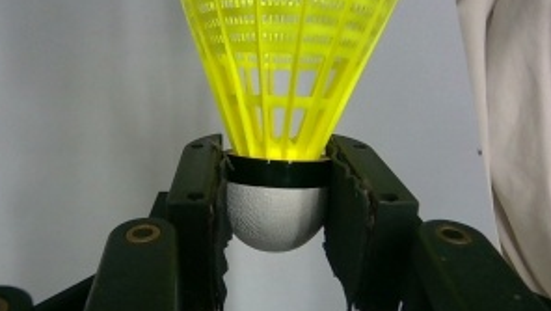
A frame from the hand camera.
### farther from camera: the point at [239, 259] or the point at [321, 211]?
The point at [239, 259].

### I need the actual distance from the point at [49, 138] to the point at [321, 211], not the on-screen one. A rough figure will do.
15 cm.

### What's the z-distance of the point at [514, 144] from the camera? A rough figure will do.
24 cm.

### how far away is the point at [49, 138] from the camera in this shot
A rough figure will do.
19 cm.

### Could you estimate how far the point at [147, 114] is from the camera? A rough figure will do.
20 cm.

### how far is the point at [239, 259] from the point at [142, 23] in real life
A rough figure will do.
13 cm.

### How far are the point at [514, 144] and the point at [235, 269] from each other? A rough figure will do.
17 cm.

